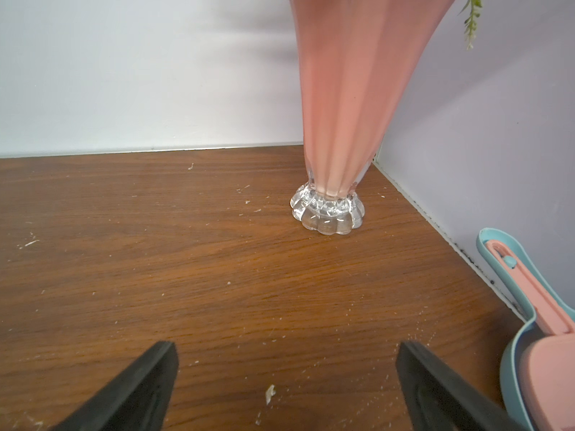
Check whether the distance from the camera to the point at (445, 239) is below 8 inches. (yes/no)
No
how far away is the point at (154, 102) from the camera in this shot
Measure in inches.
Approximately 14.8 inches
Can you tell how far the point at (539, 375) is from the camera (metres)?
Approximately 0.163 metres
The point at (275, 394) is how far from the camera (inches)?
Approximately 6.4 inches
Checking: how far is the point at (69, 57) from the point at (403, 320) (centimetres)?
Approximately 50.7 centimetres
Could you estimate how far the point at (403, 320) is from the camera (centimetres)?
Approximately 21.5 centimetres
